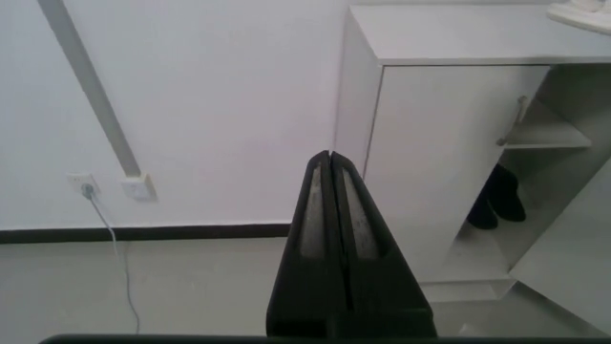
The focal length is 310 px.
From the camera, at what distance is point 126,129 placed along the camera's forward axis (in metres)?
0.85

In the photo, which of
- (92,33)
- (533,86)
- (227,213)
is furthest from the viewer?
(227,213)

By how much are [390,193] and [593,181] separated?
45.5 cm

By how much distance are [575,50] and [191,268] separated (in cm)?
114.9

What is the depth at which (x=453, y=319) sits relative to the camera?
1.00 metres

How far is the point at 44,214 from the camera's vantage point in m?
1.07

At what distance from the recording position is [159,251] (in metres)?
1.14

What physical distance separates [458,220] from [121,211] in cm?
104.6

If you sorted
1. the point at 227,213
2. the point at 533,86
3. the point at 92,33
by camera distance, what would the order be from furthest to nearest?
1. the point at 227,213
2. the point at 92,33
3. the point at 533,86

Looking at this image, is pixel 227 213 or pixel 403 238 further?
pixel 227 213

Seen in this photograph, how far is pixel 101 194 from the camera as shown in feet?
3.33

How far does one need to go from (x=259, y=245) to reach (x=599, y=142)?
1.00 m

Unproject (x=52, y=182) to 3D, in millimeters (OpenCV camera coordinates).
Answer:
(-785, 23, 973)

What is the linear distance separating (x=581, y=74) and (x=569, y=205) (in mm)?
305

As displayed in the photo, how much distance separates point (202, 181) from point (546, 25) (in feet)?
3.03

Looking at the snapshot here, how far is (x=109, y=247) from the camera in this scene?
1.15m

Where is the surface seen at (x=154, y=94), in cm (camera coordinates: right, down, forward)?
(-37.8, -20.6, 78.9)

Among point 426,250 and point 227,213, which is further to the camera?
point 227,213

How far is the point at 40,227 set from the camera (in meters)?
1.11

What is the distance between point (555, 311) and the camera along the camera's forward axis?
1033 millimetres

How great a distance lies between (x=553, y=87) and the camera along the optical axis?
31.12 inches

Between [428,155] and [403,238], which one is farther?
[403,238]

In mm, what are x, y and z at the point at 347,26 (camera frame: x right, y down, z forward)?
(93, -320, 668)
